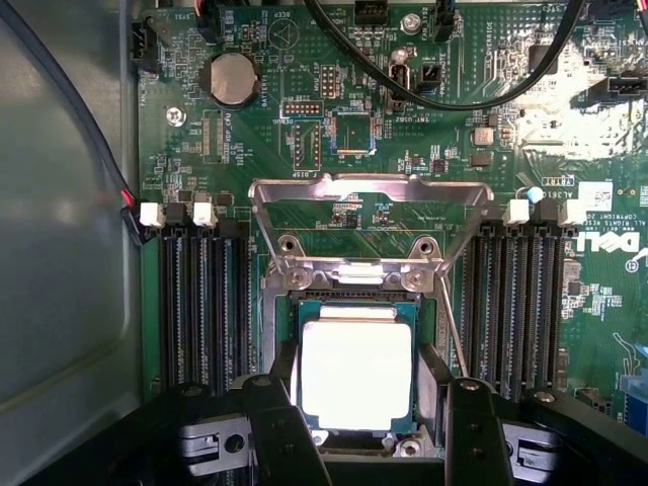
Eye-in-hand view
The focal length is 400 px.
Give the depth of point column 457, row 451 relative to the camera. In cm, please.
Looks like 7.4 cm.
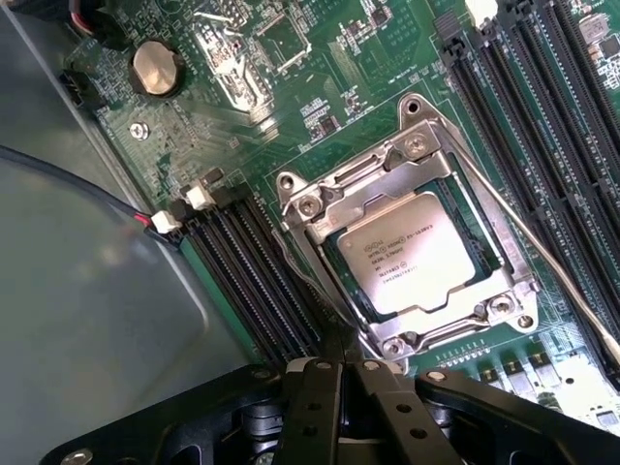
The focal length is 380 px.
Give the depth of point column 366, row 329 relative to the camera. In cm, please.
Looks like 16.3 cm.
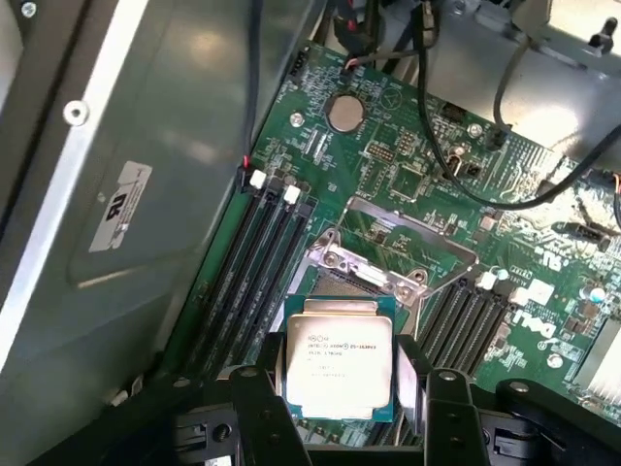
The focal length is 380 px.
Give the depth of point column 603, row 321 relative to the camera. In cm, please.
Looks like 21.9 cm.
